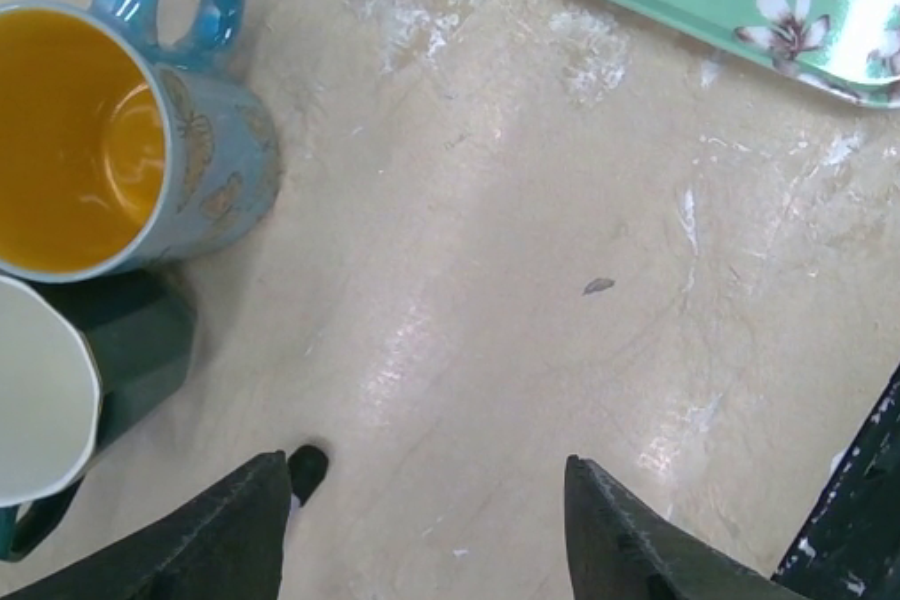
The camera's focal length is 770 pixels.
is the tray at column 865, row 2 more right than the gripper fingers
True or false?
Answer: true
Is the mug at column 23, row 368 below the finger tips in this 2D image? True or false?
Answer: false
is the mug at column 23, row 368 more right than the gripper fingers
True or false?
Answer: false
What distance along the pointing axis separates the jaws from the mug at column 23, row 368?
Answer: 3.5 inches
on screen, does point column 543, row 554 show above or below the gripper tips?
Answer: below
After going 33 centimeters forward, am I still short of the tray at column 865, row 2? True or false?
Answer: false
